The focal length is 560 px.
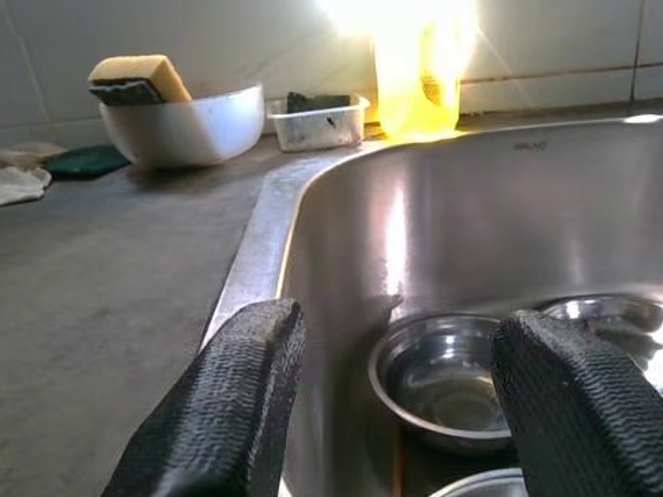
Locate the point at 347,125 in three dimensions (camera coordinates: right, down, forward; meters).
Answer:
(0.015, -0.105, 0.481)

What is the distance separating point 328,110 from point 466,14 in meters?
0.17

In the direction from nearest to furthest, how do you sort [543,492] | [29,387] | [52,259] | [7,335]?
[543,492] < [29,387] < [7,335] < [52,259]

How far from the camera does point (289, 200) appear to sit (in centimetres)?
36.6

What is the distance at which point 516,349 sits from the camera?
0.306 feet

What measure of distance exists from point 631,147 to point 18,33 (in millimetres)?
578

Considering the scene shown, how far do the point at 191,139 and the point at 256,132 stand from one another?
0.06 metres

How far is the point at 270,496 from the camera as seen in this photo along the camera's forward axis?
0.233 ft

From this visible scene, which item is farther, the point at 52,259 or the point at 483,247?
the point at 483,247

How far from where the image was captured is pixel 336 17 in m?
0.52

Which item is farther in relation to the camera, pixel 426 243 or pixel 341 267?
pixel 426 243

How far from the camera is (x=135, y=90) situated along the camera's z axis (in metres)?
0.42

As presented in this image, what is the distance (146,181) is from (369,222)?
184 mm

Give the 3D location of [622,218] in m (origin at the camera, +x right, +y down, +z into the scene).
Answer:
(0.280, -0.029, 0.515)

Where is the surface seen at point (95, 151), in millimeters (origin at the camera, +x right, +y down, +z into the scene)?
(-220, -90, 534)

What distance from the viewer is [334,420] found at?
1.217 feet

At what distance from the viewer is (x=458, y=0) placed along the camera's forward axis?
51.7 centimetres

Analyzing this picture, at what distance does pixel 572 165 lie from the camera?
1.658 ft

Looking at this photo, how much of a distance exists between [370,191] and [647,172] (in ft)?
0.86

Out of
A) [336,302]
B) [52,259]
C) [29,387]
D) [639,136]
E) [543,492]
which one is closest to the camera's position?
[543,492]

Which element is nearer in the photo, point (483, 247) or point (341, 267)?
point (341, 267)

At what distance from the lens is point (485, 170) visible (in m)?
0.51

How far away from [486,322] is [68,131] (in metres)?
0.45
